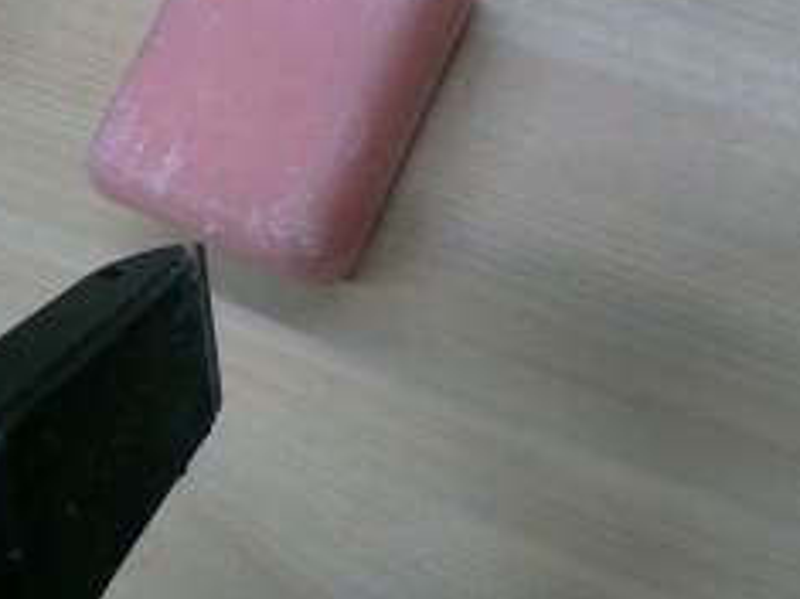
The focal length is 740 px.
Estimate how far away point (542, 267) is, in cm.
15.6
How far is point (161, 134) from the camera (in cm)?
13.8
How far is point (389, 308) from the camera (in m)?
0.157
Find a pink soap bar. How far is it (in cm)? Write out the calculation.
Location: (257, 127)
Endpoints: (164, 7), (416, 119)
Apparent size = √((416 - 164)² + (119 - 7)²) = 276 px
Physical size ≈ 5.4 cm
Distance = focal length × physical size / apparent size = 740 × 5.4 / 276 = 14.5 cm
